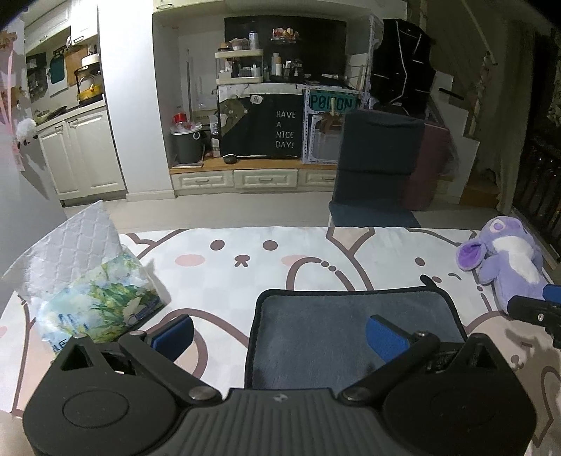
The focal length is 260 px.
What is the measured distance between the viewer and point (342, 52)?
157.2cm

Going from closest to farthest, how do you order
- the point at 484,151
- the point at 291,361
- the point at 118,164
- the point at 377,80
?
the point at 291,361
the point at 377,80
the point at 118,164
the point at 484,151

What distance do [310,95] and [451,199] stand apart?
5.280 feet

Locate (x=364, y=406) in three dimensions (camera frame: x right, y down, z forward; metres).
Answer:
(0.021, 0.037, 0.055)

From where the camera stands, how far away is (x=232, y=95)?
5.093ft

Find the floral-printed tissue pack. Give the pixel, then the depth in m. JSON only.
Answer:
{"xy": [95, 305], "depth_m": 0.240}

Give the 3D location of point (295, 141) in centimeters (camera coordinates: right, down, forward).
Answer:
(11.7, -83.9, 178.7)

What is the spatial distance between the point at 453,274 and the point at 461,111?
1971mm

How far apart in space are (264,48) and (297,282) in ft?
5.871

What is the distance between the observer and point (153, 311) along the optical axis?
1.040 ft

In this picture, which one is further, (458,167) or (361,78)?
(458,167)

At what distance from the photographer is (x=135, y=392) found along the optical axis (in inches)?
2.12

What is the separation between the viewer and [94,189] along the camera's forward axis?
72.76 inches

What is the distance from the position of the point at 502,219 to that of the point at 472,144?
6.529ft

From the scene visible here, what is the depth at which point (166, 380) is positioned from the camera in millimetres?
65

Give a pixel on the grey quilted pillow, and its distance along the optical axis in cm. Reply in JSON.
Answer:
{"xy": [70, 248], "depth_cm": 22.4}

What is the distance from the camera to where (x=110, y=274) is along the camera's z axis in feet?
0.871

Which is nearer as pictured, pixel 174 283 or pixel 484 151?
pixel 174 283

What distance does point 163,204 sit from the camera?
1.900 meters
